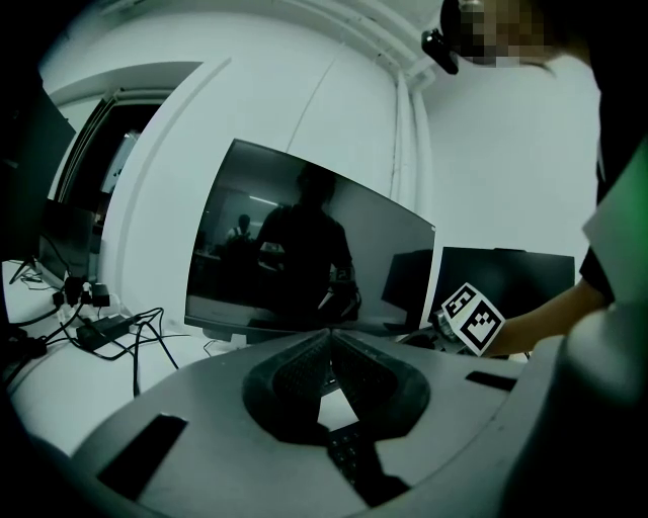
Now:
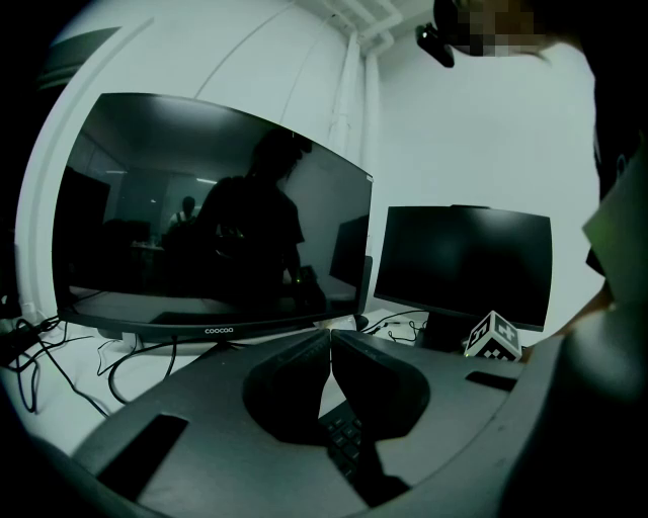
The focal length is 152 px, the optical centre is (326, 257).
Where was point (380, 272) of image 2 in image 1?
[434, 302]
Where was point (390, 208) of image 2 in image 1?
[444, 248]
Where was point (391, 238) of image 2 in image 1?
[444, 274]
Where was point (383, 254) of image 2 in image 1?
[437, 287]
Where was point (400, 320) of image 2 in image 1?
hidden
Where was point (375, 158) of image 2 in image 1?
[428, 200]
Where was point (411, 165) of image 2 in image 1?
[460, 205]
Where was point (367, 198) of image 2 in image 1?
[431, 245]
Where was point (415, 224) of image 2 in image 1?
[465, 263]
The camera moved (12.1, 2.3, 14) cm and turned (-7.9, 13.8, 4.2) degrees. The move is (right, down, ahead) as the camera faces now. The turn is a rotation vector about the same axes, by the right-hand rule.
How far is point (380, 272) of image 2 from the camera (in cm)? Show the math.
Match in image 1: (434, 302)
Lens distortion: too large to triangulate
Estimated depth ~ 49.8 cm
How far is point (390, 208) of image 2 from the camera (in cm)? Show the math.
Match in image 1: (444, 248)
Lens distortion: too large to triangulate
Estimated depth ~ 50.4 cm
